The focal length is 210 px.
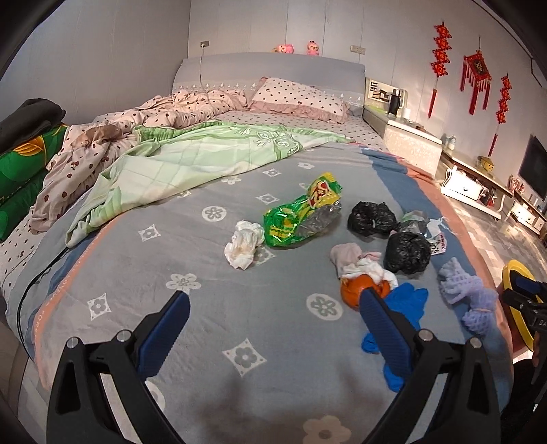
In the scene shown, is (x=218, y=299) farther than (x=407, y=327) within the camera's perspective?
Yes

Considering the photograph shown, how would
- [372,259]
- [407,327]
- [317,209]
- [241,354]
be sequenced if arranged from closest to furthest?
1. [407,327]
2. [241,354]
3. [372,259]
4. [317,209]

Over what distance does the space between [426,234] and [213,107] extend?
4.923 feet

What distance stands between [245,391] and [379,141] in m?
1.289

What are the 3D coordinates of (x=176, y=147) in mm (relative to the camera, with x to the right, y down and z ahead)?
(-326, -290, 613)

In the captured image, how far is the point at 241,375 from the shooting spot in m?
0.177

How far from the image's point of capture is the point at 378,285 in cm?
24.4

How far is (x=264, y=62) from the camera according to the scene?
1.561m

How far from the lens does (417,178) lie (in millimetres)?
579

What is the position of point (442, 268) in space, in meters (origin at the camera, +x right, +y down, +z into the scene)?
(0.283, 0.060, 0.265)

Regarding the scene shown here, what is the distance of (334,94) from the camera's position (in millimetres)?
1554

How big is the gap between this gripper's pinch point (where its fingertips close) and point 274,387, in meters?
0.126

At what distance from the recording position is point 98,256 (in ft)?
0.861

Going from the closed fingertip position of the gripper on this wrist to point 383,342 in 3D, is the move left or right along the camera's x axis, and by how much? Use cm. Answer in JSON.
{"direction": "right", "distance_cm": 5.0}

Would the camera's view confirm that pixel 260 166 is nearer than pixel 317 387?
No

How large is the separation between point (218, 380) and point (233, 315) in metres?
0.083

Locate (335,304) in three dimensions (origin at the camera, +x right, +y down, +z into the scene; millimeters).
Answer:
(79, 92, 252)

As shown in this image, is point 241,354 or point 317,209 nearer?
point 241,354

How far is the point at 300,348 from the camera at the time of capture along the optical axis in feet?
0.666

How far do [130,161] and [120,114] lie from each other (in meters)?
0.907

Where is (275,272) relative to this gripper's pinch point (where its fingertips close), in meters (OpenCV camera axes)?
(0.003, 0.021, 0.164)

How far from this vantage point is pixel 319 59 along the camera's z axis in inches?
59.06

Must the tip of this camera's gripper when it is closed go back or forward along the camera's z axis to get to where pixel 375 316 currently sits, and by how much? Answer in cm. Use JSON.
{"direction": "back", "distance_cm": 4.2}

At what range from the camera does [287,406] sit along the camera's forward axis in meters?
0.152

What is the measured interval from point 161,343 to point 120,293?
21.4 cm

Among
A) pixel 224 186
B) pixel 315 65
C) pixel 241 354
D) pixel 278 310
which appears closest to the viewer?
pixel 241 354

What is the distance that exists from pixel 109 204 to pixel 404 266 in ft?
1.887
